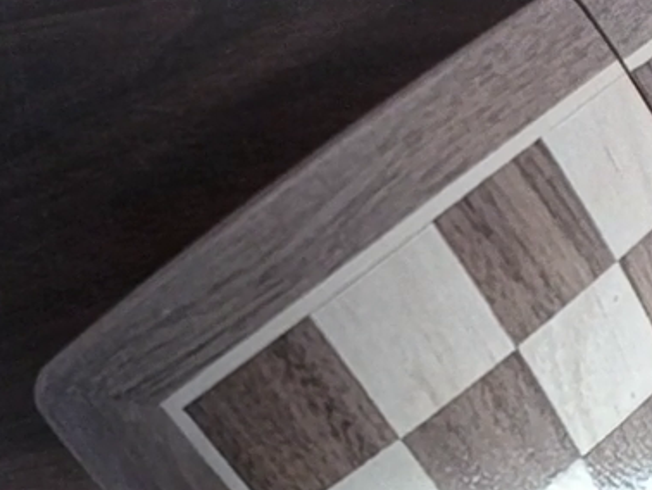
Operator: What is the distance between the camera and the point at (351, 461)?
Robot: I'd say 10.8 centimeters.
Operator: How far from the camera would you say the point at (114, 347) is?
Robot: Maybe 10.4 centimeters.
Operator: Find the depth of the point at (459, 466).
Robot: That's 11.0 centimeters.
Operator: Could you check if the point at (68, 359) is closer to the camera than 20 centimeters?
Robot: yes
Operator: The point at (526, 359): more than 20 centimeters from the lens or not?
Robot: no
